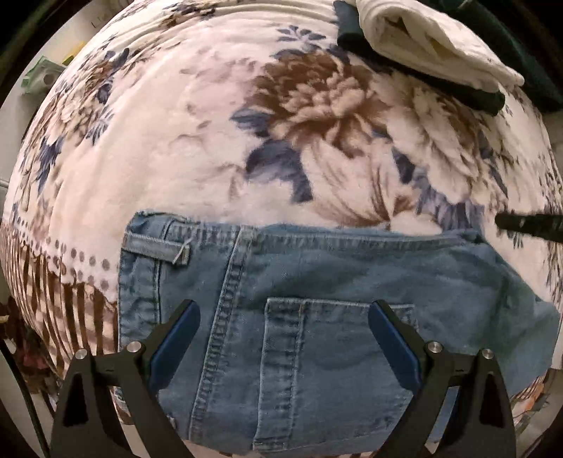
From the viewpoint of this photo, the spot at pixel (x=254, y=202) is 193 mm away.
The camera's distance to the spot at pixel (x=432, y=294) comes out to 173 mm.
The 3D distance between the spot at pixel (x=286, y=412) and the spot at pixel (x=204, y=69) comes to 409 mm.
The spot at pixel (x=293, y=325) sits 167 mm from the camera.
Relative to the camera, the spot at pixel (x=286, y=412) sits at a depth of 150 mm.
